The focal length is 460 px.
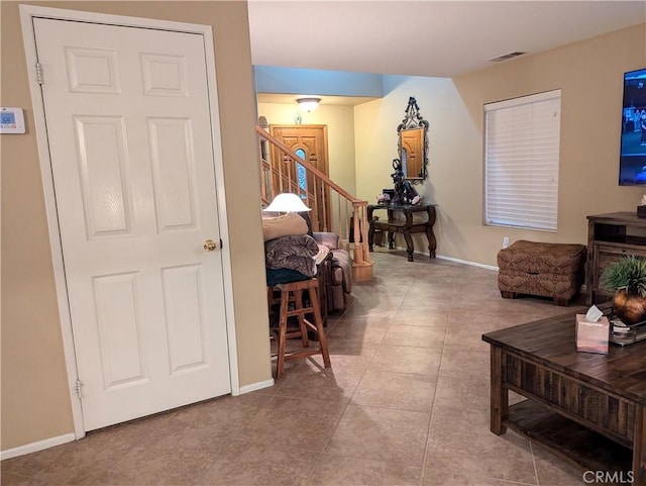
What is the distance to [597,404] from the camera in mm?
1689

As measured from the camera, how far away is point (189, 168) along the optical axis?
2.36 meters

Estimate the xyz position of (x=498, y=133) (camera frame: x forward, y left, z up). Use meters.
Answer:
(5.28, -2.02, 1.26)

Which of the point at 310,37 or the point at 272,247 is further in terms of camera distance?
the point at 310,37

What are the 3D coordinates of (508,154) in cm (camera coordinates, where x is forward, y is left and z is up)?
(520, -211, 101)

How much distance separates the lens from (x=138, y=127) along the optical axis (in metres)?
2.22

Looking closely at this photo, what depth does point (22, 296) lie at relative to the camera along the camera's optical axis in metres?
2.08

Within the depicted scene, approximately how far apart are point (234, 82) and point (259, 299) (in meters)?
1.20

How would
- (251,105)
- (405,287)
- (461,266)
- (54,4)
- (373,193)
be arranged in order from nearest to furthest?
(54,4), (251,105), (405,287), (461,266), (373,193)

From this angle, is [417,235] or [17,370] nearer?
[17,370]

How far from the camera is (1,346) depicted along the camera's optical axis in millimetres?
2061

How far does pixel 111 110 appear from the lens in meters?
2.16

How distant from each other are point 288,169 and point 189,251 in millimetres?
4501

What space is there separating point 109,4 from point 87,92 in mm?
415

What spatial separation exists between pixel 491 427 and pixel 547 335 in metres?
0.52

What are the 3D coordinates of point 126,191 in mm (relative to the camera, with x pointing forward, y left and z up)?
(2234, 959, 251)

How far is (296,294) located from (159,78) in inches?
58.4

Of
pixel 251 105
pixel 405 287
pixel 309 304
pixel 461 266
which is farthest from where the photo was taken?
pixel 461 266

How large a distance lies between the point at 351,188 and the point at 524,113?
11.9 feet

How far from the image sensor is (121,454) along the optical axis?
211 centimetres

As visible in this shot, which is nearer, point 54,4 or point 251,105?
point 54,4

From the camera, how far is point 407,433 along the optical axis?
2.19m

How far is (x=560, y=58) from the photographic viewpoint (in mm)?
4395
